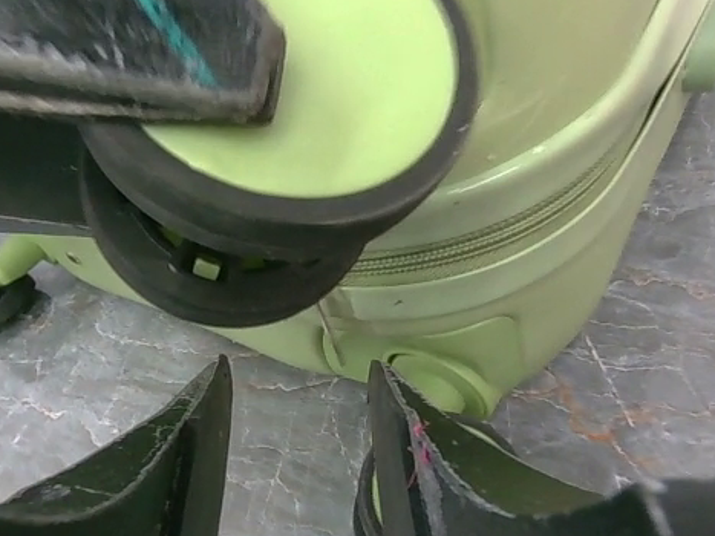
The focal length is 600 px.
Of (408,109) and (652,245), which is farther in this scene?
(652,245)

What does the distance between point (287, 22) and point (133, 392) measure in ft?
0.92

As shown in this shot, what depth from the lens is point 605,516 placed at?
40mm

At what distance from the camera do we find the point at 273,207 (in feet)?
0.22

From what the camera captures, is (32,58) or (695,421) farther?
(695,421)

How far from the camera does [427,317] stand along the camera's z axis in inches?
7.23

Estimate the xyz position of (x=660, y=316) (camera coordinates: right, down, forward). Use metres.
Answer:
(0.131, 0.021, 0.269)

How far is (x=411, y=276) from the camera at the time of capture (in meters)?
0.17

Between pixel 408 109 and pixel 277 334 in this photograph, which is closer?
pixel 408 109

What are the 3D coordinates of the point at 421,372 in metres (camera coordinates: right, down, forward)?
(0.022, 0.037, 0.213)

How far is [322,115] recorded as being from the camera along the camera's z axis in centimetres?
7.4

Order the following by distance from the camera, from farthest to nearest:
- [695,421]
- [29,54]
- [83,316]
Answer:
[83,316], [695,421], [29,54]

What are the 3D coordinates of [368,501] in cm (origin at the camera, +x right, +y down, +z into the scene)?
(0.4, 8.9, 22.5)

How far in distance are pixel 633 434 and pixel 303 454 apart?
135 mm

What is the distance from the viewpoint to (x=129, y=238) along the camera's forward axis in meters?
0.10

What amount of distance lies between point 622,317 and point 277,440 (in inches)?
6.46

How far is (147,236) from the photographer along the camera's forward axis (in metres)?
0.10

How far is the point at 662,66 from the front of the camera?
0.534 ft

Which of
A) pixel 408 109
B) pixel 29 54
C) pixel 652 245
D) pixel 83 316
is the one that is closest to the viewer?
pixel 29 54

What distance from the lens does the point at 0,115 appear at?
4.59 inches

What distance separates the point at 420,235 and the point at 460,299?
0.03 m

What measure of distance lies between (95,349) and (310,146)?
318 mm
